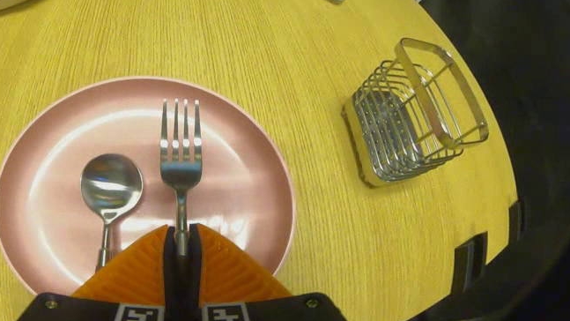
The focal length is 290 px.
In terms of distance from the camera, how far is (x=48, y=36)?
19.0 cm

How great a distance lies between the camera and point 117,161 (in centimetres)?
16.7

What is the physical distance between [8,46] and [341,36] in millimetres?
393

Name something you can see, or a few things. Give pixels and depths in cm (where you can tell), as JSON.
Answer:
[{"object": "wire cutlery holder", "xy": [414, 112]}, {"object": "fork", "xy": [179, 162]}, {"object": "plate", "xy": [55, 201], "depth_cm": 14.6}, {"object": "spoon", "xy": [110, 187], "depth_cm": 15.9}]

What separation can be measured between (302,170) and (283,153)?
0.023 m

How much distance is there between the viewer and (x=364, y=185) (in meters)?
0.250

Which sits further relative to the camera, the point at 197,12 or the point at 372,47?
the point at 372,47

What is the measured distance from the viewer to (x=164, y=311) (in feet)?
0.228

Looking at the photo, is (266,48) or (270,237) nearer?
(270,237)

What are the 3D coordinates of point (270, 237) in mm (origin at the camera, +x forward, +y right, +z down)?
(185, -6, 58)

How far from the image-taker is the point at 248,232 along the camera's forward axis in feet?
0.616

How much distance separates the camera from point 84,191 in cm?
15.1

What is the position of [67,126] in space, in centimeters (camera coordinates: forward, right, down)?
(16.0, -15.1, -2.3)

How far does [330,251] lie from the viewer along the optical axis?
214 millimetres

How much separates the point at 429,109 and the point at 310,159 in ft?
0.350

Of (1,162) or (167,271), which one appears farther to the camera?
(1,162)

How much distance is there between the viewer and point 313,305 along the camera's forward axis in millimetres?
81
